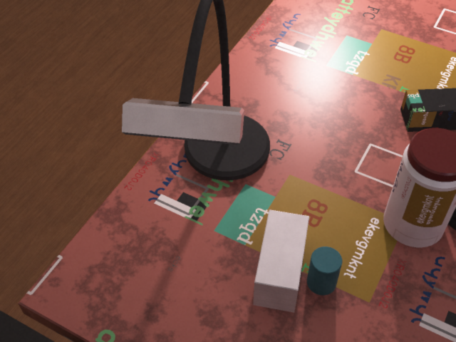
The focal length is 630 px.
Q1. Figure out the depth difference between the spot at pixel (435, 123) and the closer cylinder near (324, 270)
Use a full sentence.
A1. The range offset of the spot at pixel (435, 123) beyond the cylinder near (324, 270) is 19.2 cm.

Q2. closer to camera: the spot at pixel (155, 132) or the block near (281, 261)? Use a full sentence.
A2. Out of the spot at pixel (155, 132) and the block near (281, 261), closest to the camera is the spot at pixel (155, 132).

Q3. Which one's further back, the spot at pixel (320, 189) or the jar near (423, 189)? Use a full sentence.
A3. Out of the spot at pixel (320, 189) and the jar near (423, 189), the one further from the camera is the spot at pixel (320, 189).

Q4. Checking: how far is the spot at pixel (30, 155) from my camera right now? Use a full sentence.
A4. The range from the camera to the spot at pixel (30, 155) is 208.7 cm.

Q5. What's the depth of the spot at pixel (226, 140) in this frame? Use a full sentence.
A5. Measured from the camera, the spot at pixel (226, 140) is 47.0 cm away.

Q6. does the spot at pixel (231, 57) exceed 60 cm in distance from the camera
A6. yes

